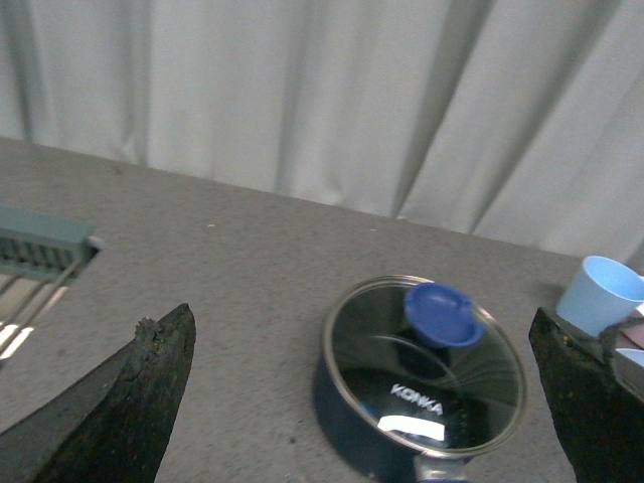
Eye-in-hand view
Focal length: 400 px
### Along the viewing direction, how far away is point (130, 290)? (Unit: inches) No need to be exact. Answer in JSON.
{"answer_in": 17}

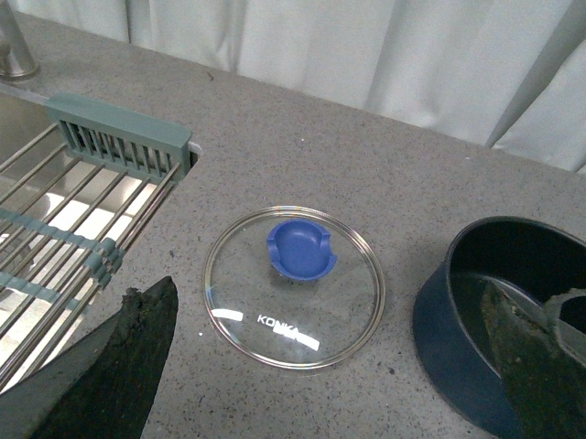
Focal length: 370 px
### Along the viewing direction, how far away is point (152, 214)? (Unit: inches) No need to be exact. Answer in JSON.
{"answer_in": 17}

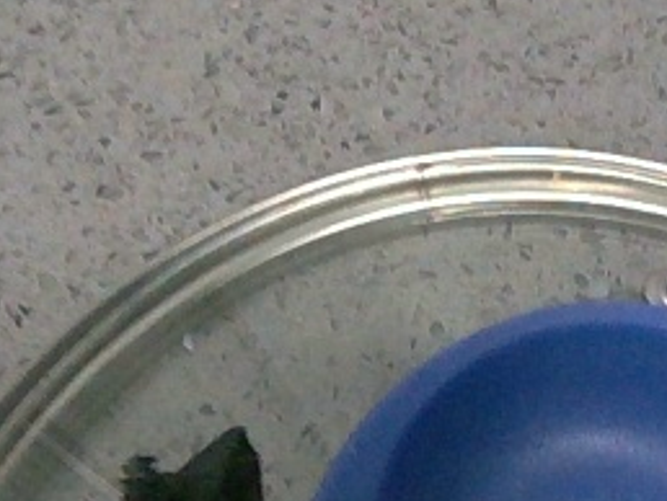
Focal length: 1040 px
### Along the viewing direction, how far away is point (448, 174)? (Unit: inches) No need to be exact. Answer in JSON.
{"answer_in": 7}

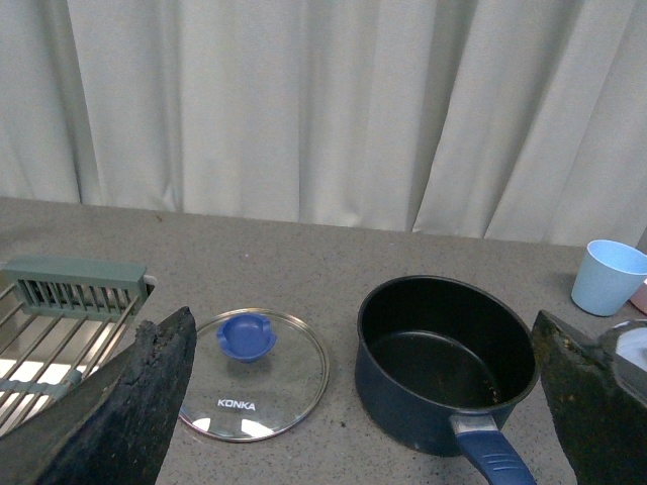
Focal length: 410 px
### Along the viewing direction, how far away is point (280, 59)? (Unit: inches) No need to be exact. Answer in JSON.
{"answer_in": 22}

